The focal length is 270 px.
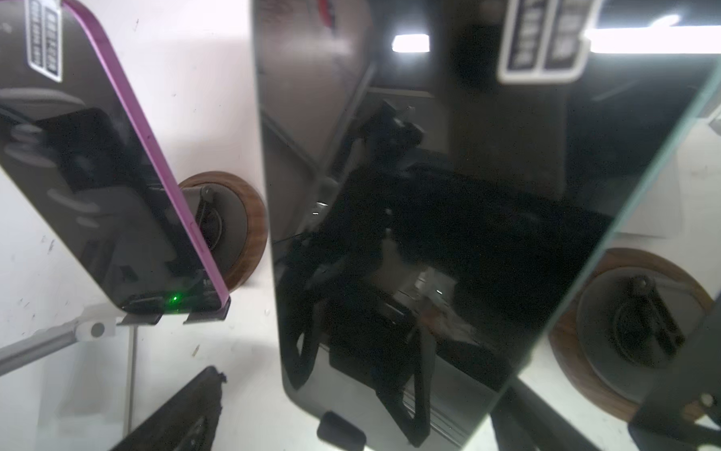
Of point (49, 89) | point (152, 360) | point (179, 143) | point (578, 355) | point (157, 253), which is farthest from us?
point (179, 143)

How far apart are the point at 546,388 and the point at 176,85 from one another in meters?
0.363

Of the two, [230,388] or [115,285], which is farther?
[230,388]

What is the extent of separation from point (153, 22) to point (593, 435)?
46.9 centimetres

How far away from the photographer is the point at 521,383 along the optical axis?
8.1cm

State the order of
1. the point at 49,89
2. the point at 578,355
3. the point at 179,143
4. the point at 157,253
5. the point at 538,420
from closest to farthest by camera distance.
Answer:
the point at 538,420 → the point at 49,89 → the point at 157,253 → the point at 578,355 → the point at 179,143

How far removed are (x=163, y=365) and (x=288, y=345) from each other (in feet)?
0.516

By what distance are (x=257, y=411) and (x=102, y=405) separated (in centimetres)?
11.1

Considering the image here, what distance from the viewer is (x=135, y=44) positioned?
26.0cm

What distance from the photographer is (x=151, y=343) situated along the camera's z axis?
0.195 meters

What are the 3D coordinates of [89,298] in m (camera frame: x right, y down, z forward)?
(-0.213, 0.053, 0.207)

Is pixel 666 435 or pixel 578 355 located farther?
pixel 578 355

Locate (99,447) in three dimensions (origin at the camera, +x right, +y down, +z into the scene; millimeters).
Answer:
(-175, 139, 177)

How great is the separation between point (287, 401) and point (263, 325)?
49 millimetres

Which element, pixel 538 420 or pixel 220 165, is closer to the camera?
pixel 538 420

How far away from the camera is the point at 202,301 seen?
0.524ft

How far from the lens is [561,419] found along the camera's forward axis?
7.0cm

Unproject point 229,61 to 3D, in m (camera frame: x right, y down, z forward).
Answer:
(-0.119, -0.139, 0.244)

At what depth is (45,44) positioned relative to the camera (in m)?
0.092

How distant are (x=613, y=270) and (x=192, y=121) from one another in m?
0.331

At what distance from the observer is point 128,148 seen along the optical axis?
11.0 cm

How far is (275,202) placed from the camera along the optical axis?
75 millimetres

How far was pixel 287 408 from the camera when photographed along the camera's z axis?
177 mm
